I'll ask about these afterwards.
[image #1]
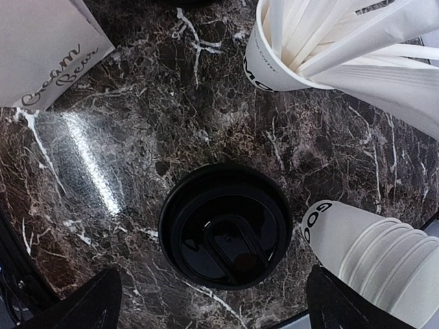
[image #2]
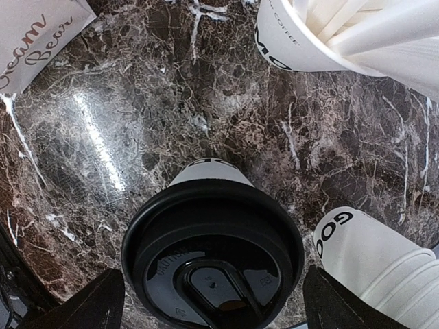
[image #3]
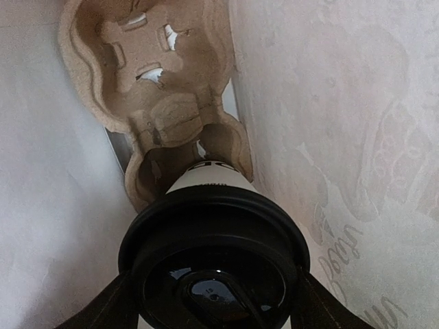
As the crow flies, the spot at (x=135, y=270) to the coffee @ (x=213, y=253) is 0.029m.
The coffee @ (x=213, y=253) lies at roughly 0.074m from the camera.
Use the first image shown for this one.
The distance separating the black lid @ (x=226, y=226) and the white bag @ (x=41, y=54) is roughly 0.188m.
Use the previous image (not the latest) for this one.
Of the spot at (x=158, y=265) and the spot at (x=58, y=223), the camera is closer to the spot at (x=158, y=265).
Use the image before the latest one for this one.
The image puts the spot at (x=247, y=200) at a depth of 0.093m.
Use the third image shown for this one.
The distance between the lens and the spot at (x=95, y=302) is 0.065m.
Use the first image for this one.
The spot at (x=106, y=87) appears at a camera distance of 0.228m.
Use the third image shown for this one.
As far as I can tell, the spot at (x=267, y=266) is 0.075m from the camera.
